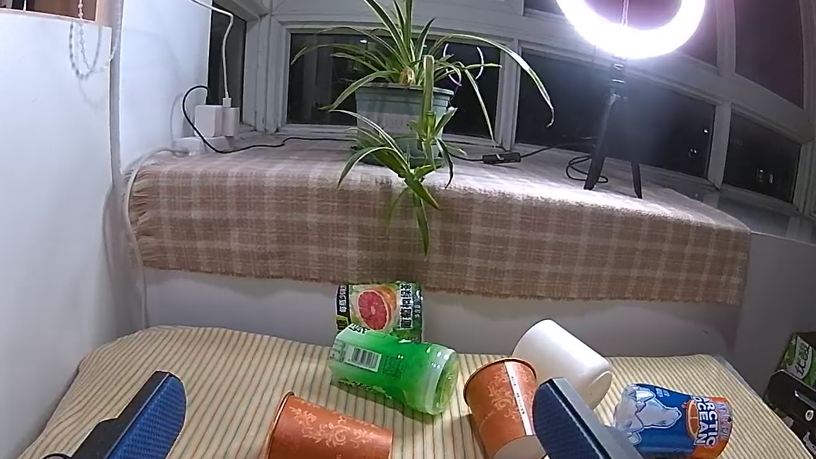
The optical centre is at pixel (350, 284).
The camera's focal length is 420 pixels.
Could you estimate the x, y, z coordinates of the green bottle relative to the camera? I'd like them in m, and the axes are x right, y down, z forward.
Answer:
(0.055, 0.103, 0.366)
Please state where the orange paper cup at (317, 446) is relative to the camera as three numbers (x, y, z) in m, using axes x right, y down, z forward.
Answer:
(-0.026, 0.130, 0.273)
